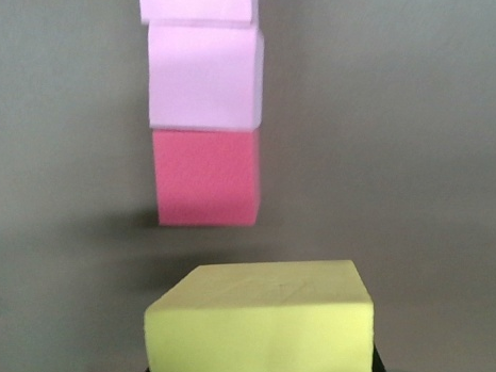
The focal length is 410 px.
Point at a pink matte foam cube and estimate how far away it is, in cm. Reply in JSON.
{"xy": [205, 170], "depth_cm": 24.9}
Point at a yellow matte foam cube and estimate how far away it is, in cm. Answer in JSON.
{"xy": [260, 346], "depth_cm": 10.6}
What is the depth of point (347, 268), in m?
0.15
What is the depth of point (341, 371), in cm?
10.8
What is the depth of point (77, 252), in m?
0.31
